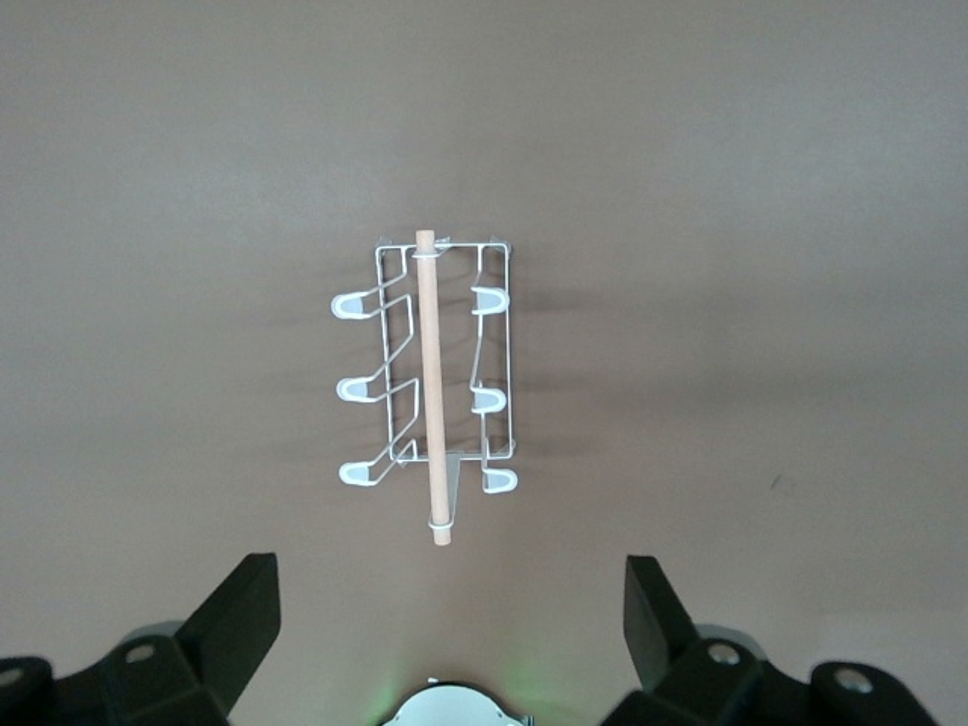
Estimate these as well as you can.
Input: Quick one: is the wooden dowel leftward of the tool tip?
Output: Yes
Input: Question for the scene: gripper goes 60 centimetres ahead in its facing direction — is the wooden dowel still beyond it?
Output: No
